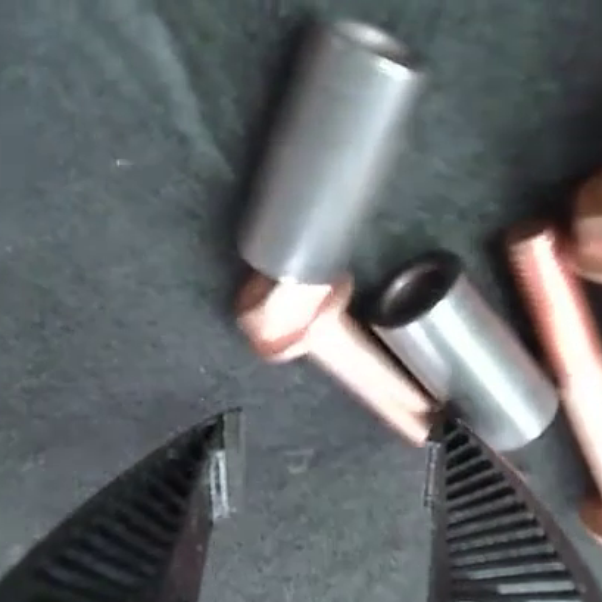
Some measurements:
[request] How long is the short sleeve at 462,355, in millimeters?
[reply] About 41 millimeters.
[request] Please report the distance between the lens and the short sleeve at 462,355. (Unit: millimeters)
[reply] About 115 millimeters.
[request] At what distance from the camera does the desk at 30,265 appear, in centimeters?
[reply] About 11.8 centimeters.
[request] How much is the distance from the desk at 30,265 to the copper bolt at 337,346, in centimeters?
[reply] About 5.6 centimeters.
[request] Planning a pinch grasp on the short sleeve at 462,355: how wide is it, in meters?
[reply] About 0.019 meters.
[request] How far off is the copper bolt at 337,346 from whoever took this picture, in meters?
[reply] About 0.118 meters.
